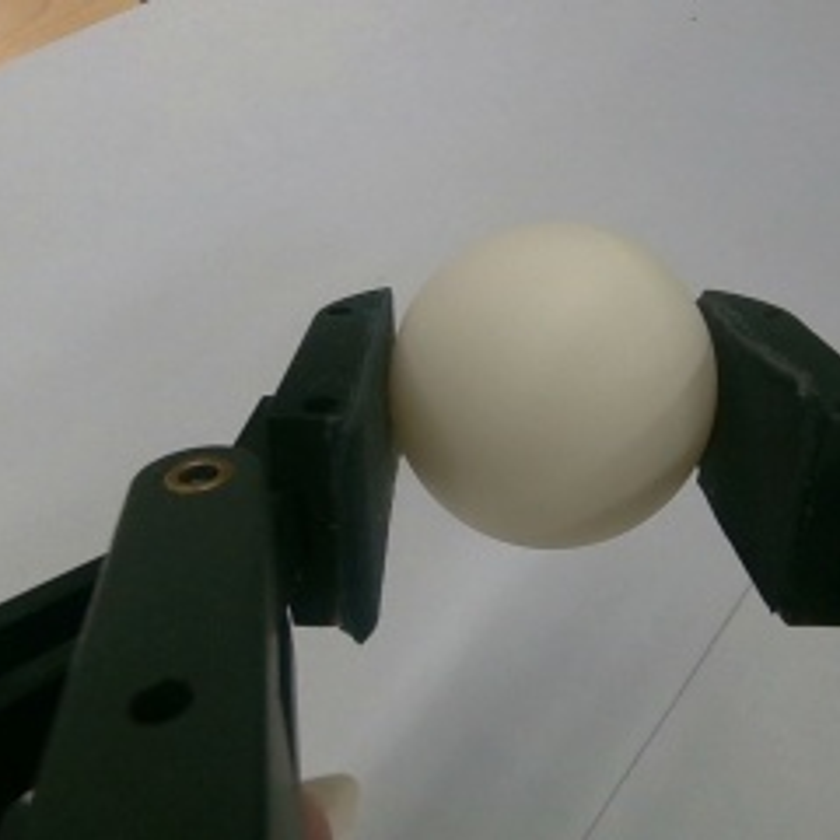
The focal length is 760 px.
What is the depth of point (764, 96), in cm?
31.9
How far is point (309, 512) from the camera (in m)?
0.082
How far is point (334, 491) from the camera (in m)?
0.081
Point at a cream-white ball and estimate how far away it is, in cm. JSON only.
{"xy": [554, 379], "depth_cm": 9.6}
